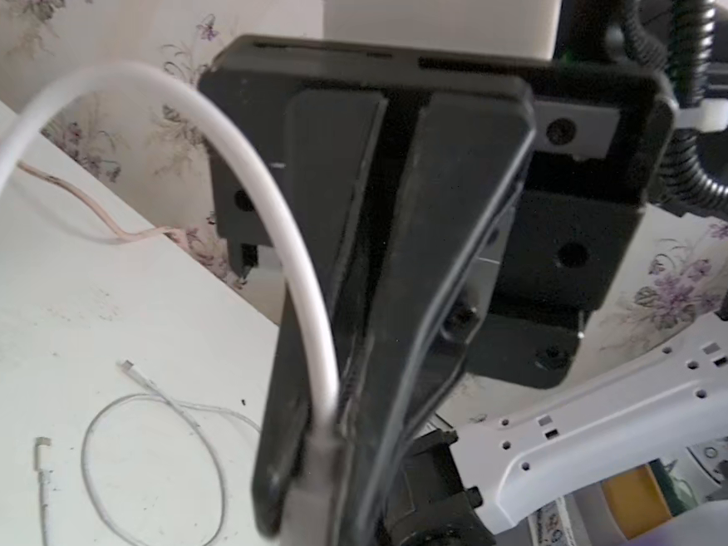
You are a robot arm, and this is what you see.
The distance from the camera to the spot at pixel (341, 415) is 3.4 inches.
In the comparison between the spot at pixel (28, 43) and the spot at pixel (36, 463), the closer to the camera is the spot at pixel (36, 463).
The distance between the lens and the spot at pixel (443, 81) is 4.8 inches.
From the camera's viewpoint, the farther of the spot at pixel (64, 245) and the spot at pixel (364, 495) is the spot at pixel (64, 245).
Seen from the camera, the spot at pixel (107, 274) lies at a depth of 20.3 inches.
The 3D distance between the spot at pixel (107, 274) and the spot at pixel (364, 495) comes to 19.8 inches.
